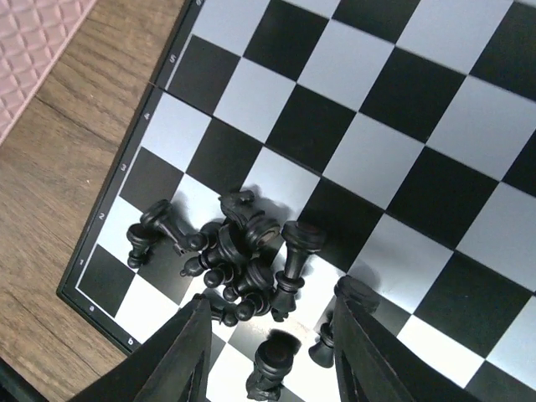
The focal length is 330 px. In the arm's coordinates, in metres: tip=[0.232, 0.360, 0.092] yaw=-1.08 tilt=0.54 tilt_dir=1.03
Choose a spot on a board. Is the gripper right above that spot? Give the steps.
Board: pixel (374, 121)
Where the gripper would land: (305, 281)
Error right in the image ≈ 0.028 m
Error up in the image ≈ 0.070 m
Image right, in the arm's axes = (cos(yaw), sin(yaw)) = (cos(-1.08), sin(-1.08)) = (0.471, -0.882)
Image up, in the arm's axes = (-sin(yaw), cos(yaw)) = (0.882, 0.471)
Move = error right * image right + error up * image up = 0.028 * (0.471, -0.882) + 0.070 * (0.882, 0.471) = (0.075, 0.008) m
Target = tip + move = (0.232, 0.360) + (0.075, 0.008) = (0.307, 0.368) m
Distance to move = sqrt(0.075^2 + 0.008^2) = 0.075 m
Lined up (within 0.02 m)? 0.075 >= 0.02, so no
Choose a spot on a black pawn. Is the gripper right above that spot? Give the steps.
Black pawn: pixel (142, 238)
Where the gripper would land: (305, 281)
Error right in the image ≈ -0.082 m
Error up in the image ≈ 0.017 m
Image right, in the arm's axes = (cos(yaw), sin(yaw)) = (cos(-1.08), sin(-1.08)) = (0.471, -0.882)
Image up, in the arm's axes = (-sin(yaw), cos(yaw)) = (0.882, 0.471)
Move = error right * image right + error up * image up = -0.082 * (0.471, -0.882) + 0.017 * (0.882, 0.471) = (-0.024, 0.080) m
Target = tip + move = (0.232, 0.360) + (-0.024, 0.080) = (0.208, 0.440) m
Distance to move = sqrt((-0.024)^2 + 0.080^2) = 0.084 m
Lined up (within 0.02 m)? 0.084 >= 0.02, so no
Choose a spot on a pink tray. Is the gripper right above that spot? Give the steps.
Pink tray: pixel (38, 28)
Where the gripper would land: (305, 281)
Error right in the image ≈ -0.161 m
Error up in the image ≈ 0.138 m
Image right, in the arm's axes = (cos(yaw), sin(yaw)) = (cos(-1.08), sin(-1.08)) = (0.471, -0.882)
Image up, in the arm's axes = (-sin(yaw), cos(yaw)) = (0.882, 0.471)
Move = error right * image right + error up * image up = -0.161 * (0.471, -0.882) + 0.138 * (0.882, 0.471) = (0.046, 0.207) m
Target = tip + move = (0.232, 0.360) + (0.046, 0.207) = (0.278, 0.567) m
Distance to move = sqrt(0.046^2 + 0.207^2) = 0.212 m
Lined up (within 0.02 m)? 0.212 >= 0.02, so no
